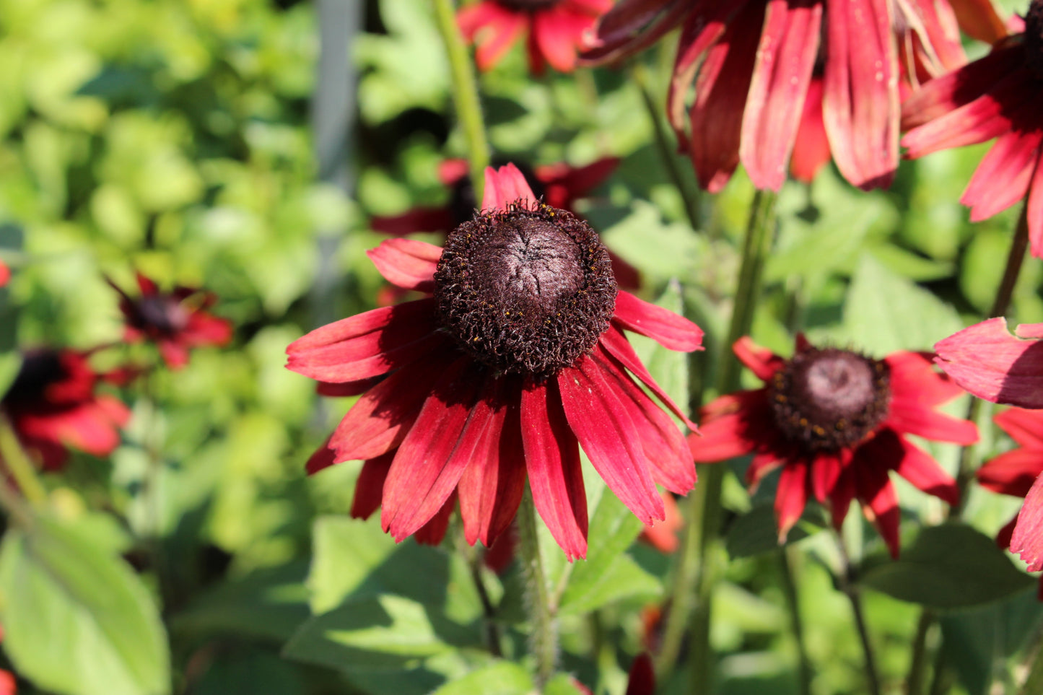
Seen from the camera, which is farther off, the point at column 763, row 435 or the dark red petal seen at column 433, row 451?

point at column 763, row 435

Depth estimate for the point at column 582, row 320, please. (in meters) Leave out the unit.

0.169

Could you estimate how far the red flower seen at column 499, row 378 is from the camera, in meters? Leave out the unit.

0.177

Give the depth of the flower disc florets seen at column 525, row 288 relative to the camera. (in meters) Leave out the unit.

0.168

